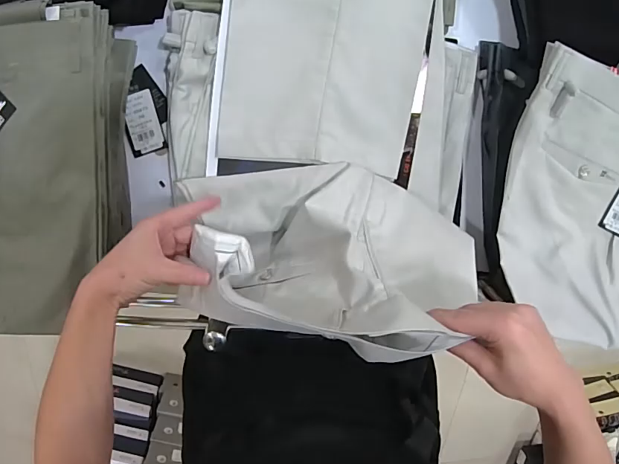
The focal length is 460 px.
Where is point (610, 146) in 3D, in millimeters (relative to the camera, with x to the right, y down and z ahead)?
(360, -112, 456)

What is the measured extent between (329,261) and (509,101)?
332 millimetres

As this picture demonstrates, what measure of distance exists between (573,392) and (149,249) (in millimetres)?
394

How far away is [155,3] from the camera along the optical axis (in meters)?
0.472

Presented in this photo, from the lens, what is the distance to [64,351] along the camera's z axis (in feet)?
1.190

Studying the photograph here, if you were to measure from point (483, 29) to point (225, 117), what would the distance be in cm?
35.1

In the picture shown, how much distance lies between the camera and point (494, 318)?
329mm

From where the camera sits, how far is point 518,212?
1.688ft

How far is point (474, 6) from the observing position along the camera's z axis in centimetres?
51.8

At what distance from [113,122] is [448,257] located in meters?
0.397

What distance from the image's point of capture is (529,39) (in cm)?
49.2

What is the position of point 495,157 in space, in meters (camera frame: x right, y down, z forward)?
(0.240, -0.101, 0.555)

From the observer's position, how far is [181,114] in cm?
50.2

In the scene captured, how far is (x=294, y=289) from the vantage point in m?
0.435

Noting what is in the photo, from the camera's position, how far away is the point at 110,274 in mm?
392

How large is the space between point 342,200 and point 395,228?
0.066m

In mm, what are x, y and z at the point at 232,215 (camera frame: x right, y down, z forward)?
(-86, -19, 509)

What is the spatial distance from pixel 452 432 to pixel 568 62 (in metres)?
1.501
